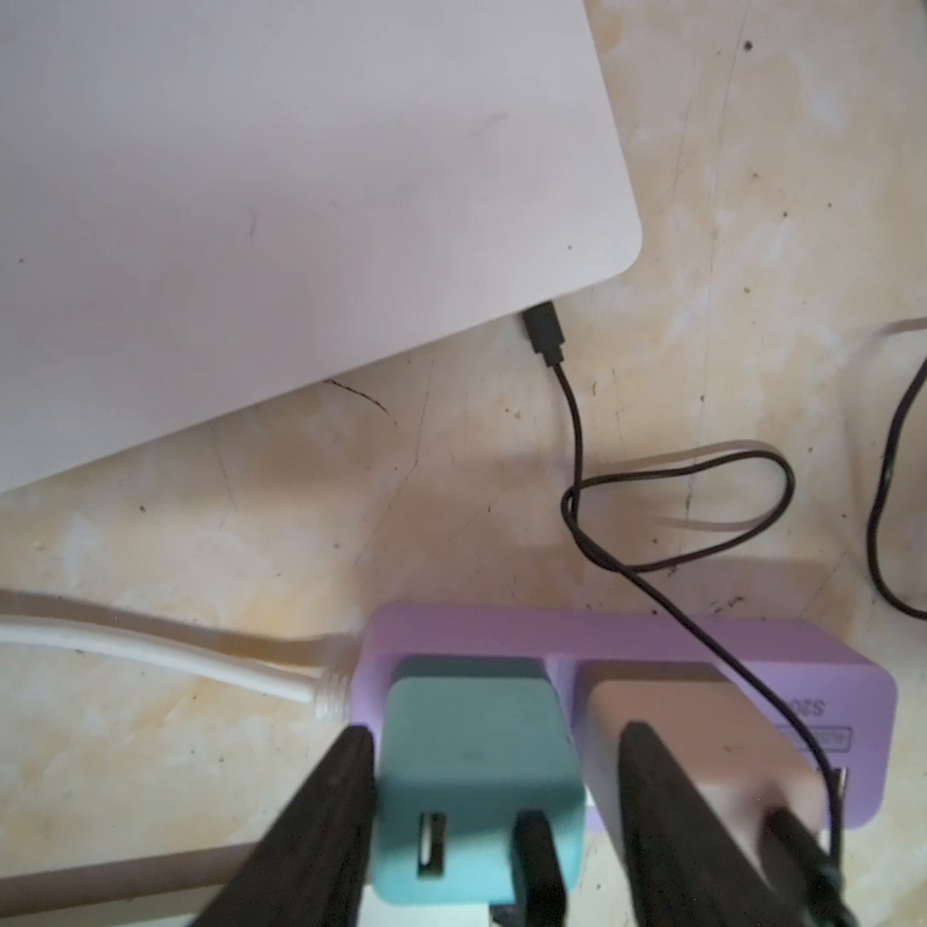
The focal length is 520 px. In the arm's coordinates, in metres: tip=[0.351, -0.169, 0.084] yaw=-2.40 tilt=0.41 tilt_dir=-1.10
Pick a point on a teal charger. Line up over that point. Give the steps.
Teal charger: at (479, 758)
Where the gripper would land: (491, 753)
Error right in the picture ≈ -0.003 m
Error up in the picture ≈ 0.000 m
Picture right, in the arm's axes = (cos(yaw), sin(yaw)) = (cos(-2.40), sin(-2.40)) = (-0.737, -0.675)
Picture up, in the arm's axes = (-sin(yaw), cos(yaw)) = (0.675, -0.737)
Move = error right · picture right + error up · picture up = -0.003 · (-0.737, -0.675) + 0.000 · (0.675, -0.737) = (0.002, 0.002) m
Target = tip + move = (0.351, -0.169) + (0.002, 0.002) = (0.353, -0.167) m
Distance to move = √(0.002² + 0.002²) = 0.003 m
Already lined up (within 0.02 m)? 0.003 < 0.02, so yes
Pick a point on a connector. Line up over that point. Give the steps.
Connector: at (541, 320)
Where the gripper would land: (491, 753)
Error right in the picture ≈ 0.022 m
Error up in the picture ≈ 0.083 m
Picture right, in the arm's axes = (cos(yaw), sin(yaw)) = (cos(-2.40), sin(-2.40)) = (-0.737, -0.675)
Picture up, in the arm's axes = (-sin(yaw), cos(yaw)) = (0.675, -0.737)
Move = error right · picture right + error up · picture up = 0.022 · (-0.737, -0.675) + 0.083 · (0.675, -0.737) = (0.040, -0.076) m
Target = tip + move = (0.351, -0.169) + (0.040, -0.076) = (0.391, -0.245) m
Distance to move = √(0.040² + (-0.076)²) = 0.086 m
Already lined up (within 0.02 m)? 0.086 ≥ 0.02, so no
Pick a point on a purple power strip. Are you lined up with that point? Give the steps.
Purple power strip: at (839, 690)
Where the gripper would land: (491, 753)
Error right in the picture ≈ 0.105 m
Error up in the picture ≈ -0.016 m, ignoring height (the point only appears above the landing spot because of the viewpoint)
Picture right, in the arm's axes = (cos(yaw), sin(yaw)) = (cos(-2.40), sin(-2.40)) = (-0.737, -0.675)
Picture up, in the arm's axes = (-sin(yaw), cos(yaw)) = (0.675, -0.737)
Move = error right · picture right + error up · picture up = 0.105 · (-0.737, -0.675) + (-0.016) · (0.675, -0.737) = (-0.088, -0.059) m
Target = tip + move = (0.351, -0.169) + (-0.088, -0.059) = (0.263, -0.228) m
Distance to move = √((-0.088)² + (-0.059)²) = 0.106 m
Lined up (within 0.02 m)? 0.106 ≥ 0.02, so no
